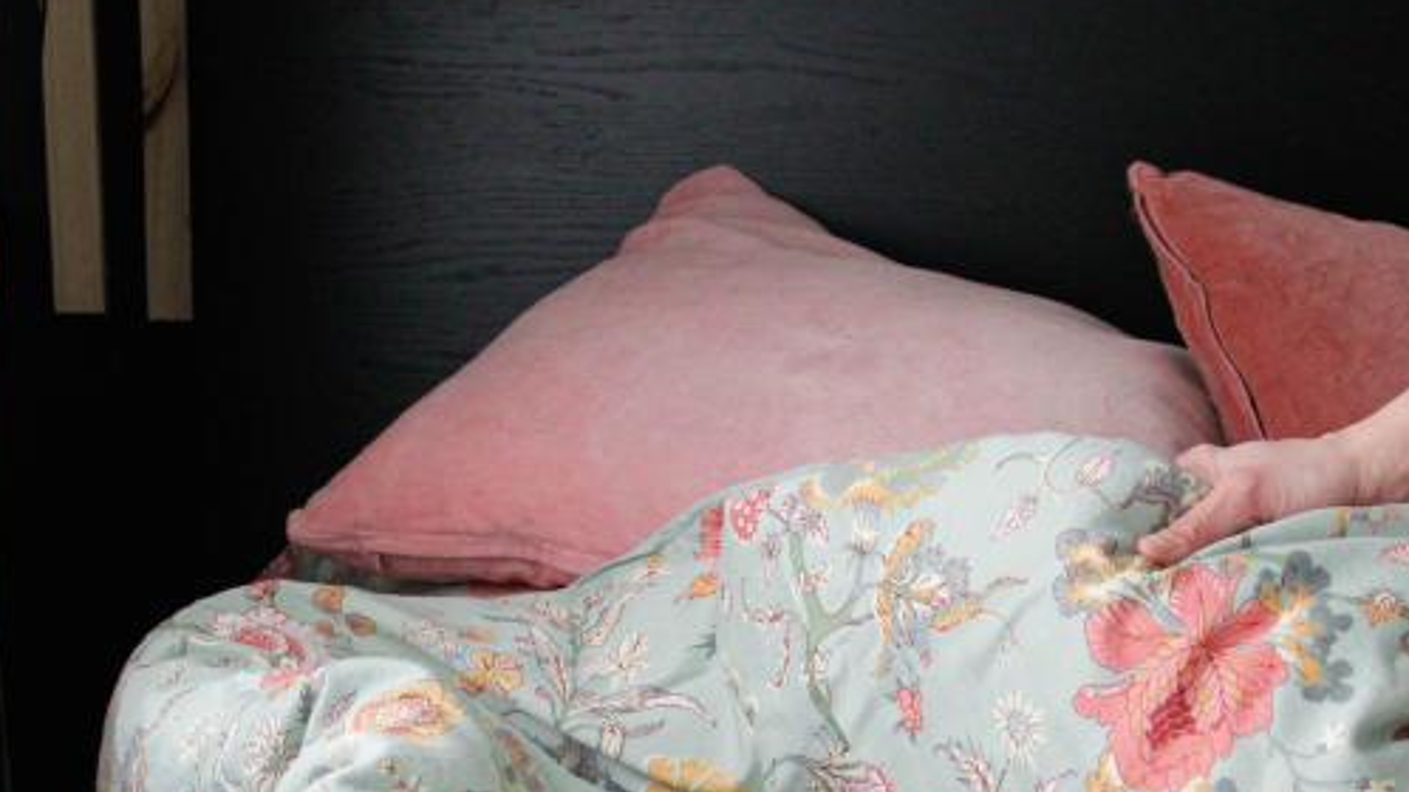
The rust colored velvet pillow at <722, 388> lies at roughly 166 cm from the camera.
